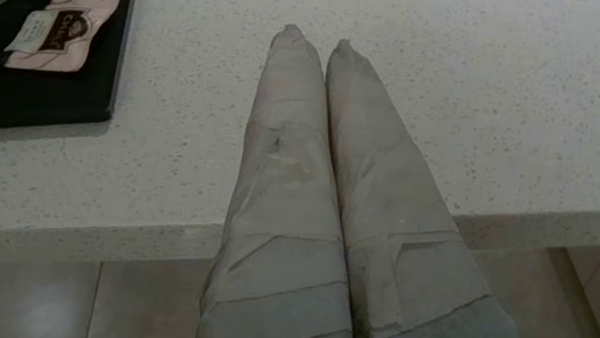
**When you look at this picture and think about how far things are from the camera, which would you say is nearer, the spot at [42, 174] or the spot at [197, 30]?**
the spot at [42, 174]

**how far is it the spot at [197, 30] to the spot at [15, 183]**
about 190 millimetres

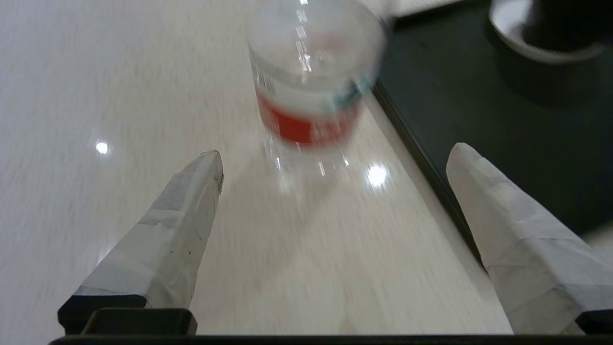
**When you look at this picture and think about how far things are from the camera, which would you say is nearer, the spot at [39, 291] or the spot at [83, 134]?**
the spot at [39, 291]

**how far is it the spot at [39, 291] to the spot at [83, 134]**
about 128 millimetres

